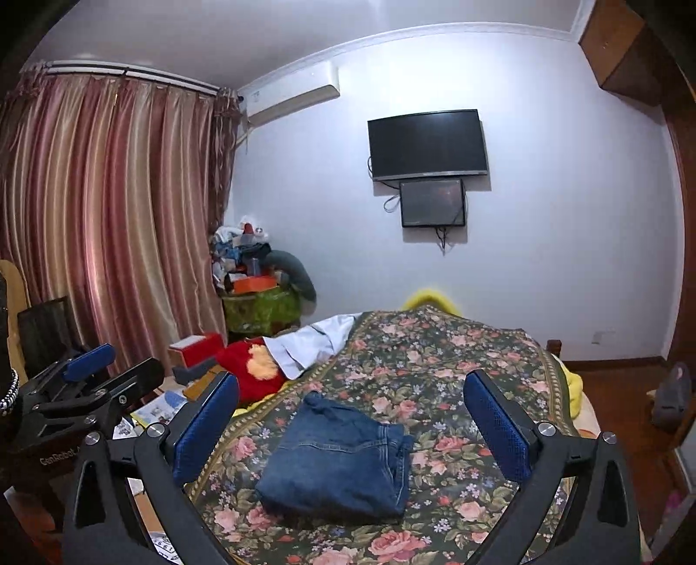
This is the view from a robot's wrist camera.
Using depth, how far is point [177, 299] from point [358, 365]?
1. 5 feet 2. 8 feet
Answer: 1
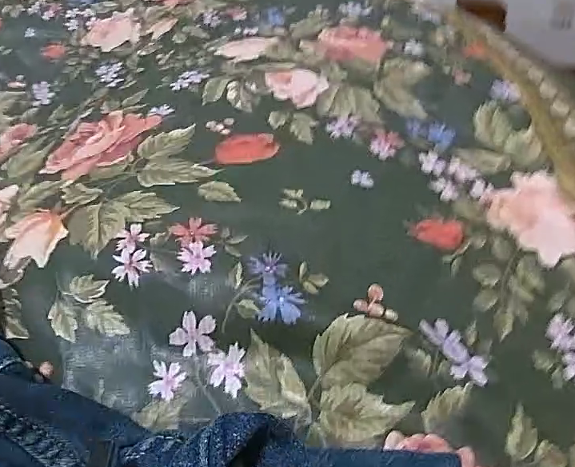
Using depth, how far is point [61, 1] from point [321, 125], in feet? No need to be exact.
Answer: 1 foot
